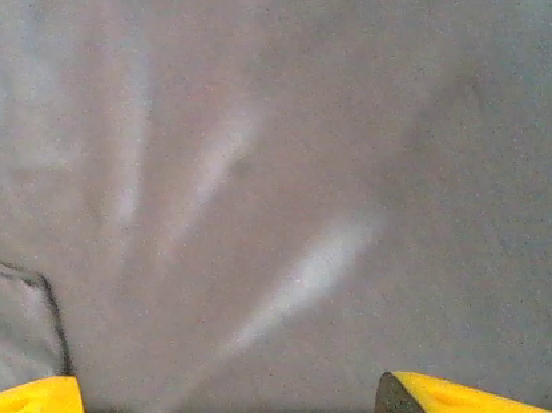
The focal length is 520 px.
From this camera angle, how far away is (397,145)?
0.633 ft

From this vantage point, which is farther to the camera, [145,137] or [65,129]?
[65,129]

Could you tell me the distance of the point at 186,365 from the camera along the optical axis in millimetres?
268

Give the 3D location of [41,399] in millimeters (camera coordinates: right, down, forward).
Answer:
(-36, 30, 76)

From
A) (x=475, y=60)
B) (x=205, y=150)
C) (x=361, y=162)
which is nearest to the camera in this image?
(x=475, y=60)

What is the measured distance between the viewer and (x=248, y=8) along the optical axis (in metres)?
0.205

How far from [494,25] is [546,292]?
0.089 metres

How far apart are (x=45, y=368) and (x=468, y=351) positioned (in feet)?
0.855

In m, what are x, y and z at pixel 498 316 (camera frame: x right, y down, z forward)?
(0.077, 0.039, 0.192)

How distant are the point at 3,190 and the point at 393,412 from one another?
0.289m

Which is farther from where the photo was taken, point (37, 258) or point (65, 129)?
point (37, 258)

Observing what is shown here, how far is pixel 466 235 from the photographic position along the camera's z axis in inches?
7.48

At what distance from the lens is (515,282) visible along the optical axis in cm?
18.7

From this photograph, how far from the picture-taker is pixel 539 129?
6.78 inches

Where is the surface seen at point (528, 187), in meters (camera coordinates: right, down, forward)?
(0.081, -0.006, 0.178)

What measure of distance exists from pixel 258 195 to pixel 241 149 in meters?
0.021

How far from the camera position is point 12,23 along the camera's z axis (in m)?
0.266

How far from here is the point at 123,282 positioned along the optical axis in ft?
0.900

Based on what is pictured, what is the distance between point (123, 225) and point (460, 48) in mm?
175

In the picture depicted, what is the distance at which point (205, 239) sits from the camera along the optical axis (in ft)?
0.794

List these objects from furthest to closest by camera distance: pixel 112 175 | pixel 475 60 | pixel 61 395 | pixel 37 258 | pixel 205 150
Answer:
pixel 37 258, pixel 112 175, pixel 205 150, pixel 475 60, pixel 61 395

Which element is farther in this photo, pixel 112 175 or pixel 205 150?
pixel 112 175
